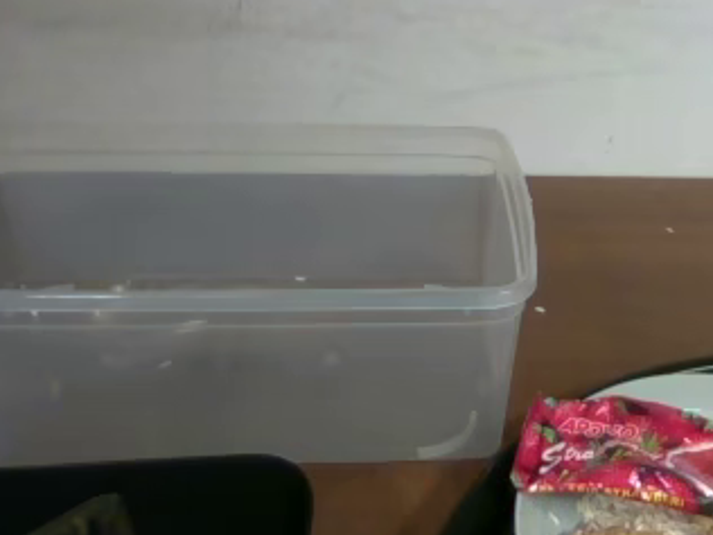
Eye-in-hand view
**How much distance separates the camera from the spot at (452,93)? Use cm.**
58.3

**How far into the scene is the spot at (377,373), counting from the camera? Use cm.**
30.5

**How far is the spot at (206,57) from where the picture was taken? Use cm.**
59.1

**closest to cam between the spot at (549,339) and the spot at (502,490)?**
spot at (502,490)

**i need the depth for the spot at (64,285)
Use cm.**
49.9

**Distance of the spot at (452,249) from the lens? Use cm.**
46.0

